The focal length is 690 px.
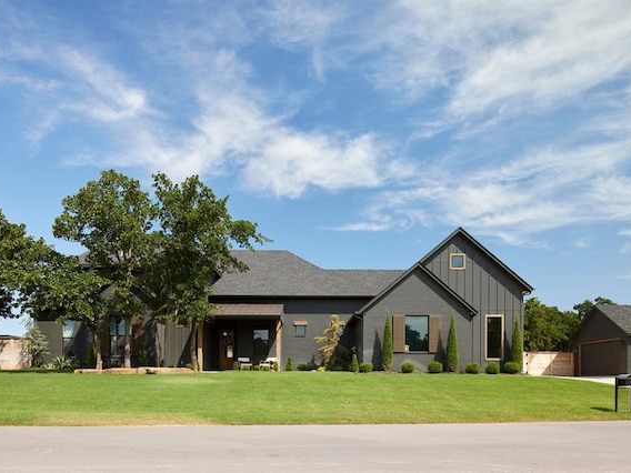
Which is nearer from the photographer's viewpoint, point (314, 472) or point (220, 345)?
point (314, 472)

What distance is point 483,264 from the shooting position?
3472 cm

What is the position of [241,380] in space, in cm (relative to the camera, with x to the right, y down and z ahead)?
(-272, 529, 2524)

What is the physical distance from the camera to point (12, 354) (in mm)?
36456

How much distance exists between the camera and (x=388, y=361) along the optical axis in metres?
31.9

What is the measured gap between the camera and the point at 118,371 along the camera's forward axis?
96.3ft

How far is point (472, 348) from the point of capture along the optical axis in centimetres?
3305

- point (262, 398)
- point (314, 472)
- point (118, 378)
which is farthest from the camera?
point (118, 378)

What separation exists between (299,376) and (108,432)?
1364 centimetres

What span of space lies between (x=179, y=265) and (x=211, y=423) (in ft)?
53.9

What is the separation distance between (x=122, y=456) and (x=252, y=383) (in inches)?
527

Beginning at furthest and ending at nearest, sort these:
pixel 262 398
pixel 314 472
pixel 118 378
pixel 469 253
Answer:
pixel 469 253 > pixel 118 378 > pixel 262 398 > pixel 314 472

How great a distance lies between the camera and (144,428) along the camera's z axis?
48.6 ft

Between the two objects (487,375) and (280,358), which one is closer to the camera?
(487,375)

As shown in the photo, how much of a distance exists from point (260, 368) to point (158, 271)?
23.3ft

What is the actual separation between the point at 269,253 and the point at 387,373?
12584 millimetres

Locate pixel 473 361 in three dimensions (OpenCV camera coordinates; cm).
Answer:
(755, 596, 3289)

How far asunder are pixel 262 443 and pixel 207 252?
62.3ft

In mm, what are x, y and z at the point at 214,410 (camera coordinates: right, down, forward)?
(-2562, 4433, 17480)

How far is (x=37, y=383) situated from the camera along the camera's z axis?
77.8 ft

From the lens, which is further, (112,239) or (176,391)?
(112,239)

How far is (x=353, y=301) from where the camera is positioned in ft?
119

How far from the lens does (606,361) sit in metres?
38.0
